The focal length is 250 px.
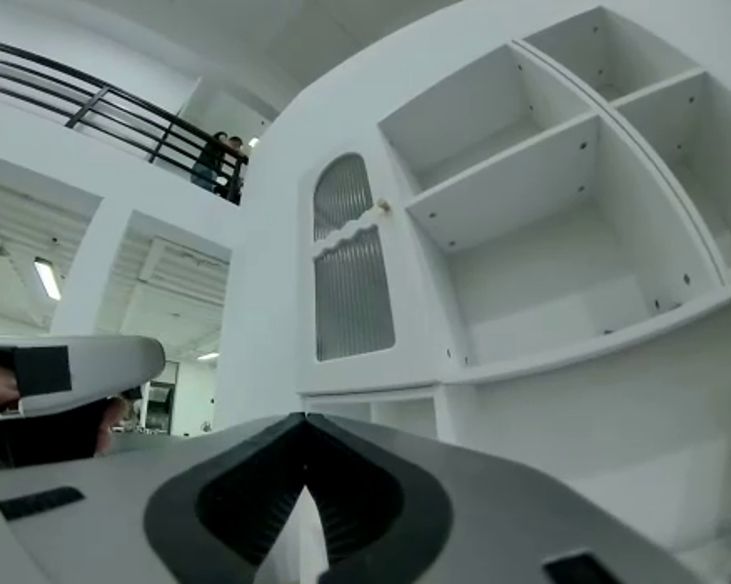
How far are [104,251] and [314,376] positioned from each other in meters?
1.485

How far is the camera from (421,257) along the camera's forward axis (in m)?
0.449

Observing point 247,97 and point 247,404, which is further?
point 247,97

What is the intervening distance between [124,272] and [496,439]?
3.053 metres

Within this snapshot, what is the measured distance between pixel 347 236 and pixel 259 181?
5.757 feet

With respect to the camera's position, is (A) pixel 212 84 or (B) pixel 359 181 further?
(A) pixel 212 84

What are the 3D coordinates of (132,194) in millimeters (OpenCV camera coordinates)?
(-1489, -679, 1160)

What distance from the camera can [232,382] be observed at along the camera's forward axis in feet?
3.816

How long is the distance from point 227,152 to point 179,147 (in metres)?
0.531

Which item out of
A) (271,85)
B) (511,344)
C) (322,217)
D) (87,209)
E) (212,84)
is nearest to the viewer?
(511,344)

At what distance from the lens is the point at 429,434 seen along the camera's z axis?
0.542 meters

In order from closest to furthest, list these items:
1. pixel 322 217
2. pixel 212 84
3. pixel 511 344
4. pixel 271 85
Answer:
pixel 511 344 < pixel 322 217 < pixel 212 84 < pixel 271 85

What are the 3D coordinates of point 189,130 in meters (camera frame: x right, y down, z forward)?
(-1.710, -1.709, 1.932)

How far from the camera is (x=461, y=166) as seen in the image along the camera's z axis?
709 millimetres

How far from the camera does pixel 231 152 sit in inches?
91.09

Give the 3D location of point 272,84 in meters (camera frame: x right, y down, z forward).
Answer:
(-1.231, -3.199, 3.047)

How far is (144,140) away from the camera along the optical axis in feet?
5.061

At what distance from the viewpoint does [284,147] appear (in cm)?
172.9

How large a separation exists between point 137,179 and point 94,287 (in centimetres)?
86.3

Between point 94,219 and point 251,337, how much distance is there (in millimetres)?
1213

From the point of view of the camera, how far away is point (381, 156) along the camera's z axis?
1.800ft

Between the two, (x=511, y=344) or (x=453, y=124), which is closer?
(x=511, y=344)

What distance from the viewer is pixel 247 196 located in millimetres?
1946
